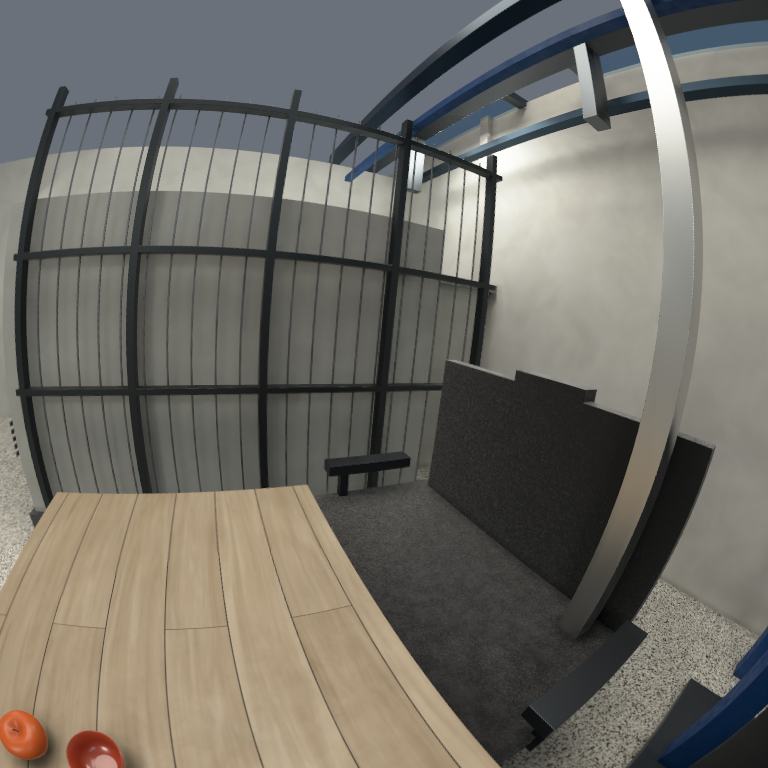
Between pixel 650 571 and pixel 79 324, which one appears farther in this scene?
pixel 79 324

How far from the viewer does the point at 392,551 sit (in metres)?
1.159

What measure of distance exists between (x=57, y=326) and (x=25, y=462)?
889mm

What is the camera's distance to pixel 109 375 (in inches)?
56.07

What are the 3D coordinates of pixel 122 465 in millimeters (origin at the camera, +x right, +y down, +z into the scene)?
(-1484, 462, 1538)

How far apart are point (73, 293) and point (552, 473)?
2.294 metres

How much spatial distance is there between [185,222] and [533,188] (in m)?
2.653

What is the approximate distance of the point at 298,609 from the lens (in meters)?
0.633

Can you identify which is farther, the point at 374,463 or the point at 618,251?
the point at 618,251

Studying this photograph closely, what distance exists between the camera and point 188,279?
59.83 inches

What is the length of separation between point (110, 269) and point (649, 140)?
11.028 ft

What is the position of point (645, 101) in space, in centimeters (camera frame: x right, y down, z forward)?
(158.8, -171.5, 115.8)

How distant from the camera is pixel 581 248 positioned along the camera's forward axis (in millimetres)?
2129

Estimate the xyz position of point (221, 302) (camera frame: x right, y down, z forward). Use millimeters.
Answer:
(-842, -422, 1627)

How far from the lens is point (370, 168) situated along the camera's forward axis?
4086mm

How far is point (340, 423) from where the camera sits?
2.093 metres

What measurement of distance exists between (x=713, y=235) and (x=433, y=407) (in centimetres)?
255.3

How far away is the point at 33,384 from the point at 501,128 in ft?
13.983

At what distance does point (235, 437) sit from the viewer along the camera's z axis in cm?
182.0

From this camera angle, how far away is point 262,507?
101.1cm

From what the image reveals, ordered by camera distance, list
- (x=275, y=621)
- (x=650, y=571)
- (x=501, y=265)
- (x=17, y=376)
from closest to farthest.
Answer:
1. (x=275, y=621)
2. (x=650, y=571)
3. (x=17, y=376)
4. (x=501, y=265)

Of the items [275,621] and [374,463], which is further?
[374,463]

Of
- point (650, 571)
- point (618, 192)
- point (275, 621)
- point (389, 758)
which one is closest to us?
point (389, 758)
